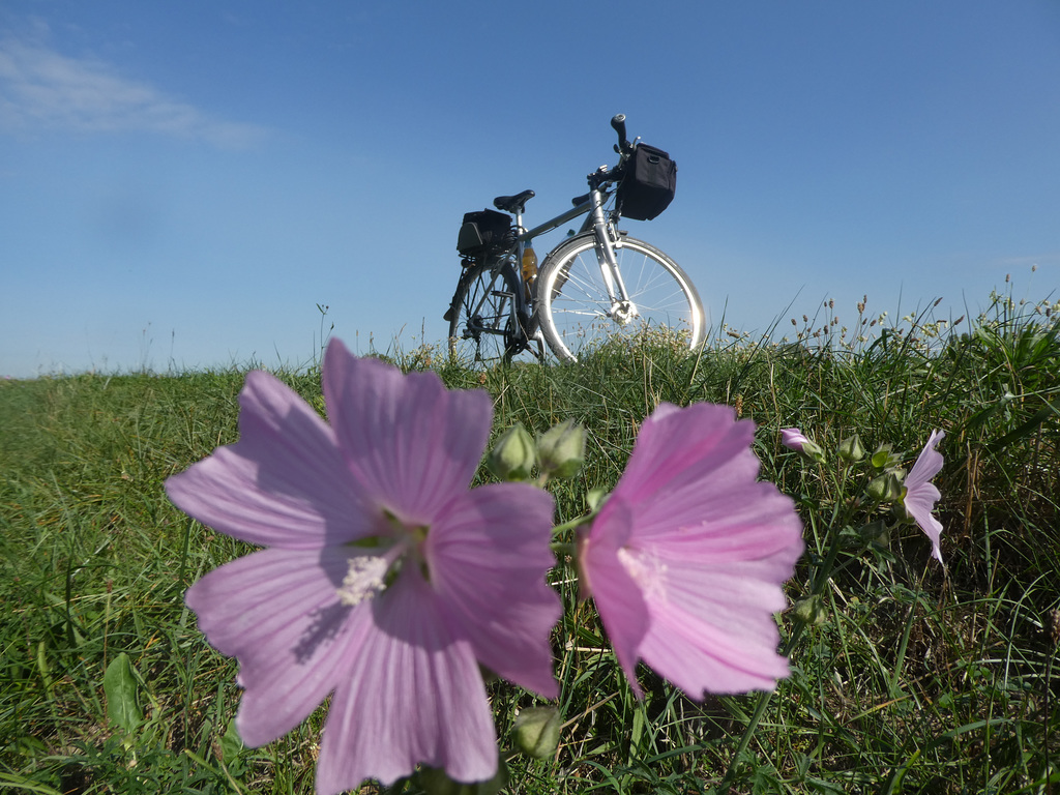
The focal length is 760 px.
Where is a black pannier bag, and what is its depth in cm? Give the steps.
Location: (647, 183)
Edges: (635, 219), (658, 149)
Size in pixels = sqrt((658 - 635)^2 + (219 - 149)^2) = 74 px
True size ≈ 29.9 cm
Distance from the camera = focal length * true size / size in pixels = 760 * 29.9 / 74 = 307.1 cm
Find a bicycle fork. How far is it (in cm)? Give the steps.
Location: (612, 270)
Edges: (596, 203), (624, 324)
Size in pixels = sqrt((624 - 596)^2 + (324 - 203)^2) = 124 px
True size ≈ 48.8 cm
Distance from the camera = focal length * true size / size in pixels = 760 * 48.8 / 124 = 299.1 cm
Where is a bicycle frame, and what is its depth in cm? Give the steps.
Location: (602, 248)
Edges: (502, 333), (634, 142)
Size in pixels = sqrt((634 - 502)^2 + (333 - 142)^2) = 232 px
True size ≈ 95.4 cm
Distance from the camera = focal length * true size / size in pixels = 760 * 95.4 / 232 = 312.5 cm
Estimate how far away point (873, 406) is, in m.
1.519
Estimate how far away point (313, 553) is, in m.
0.761
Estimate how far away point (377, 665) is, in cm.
74.3
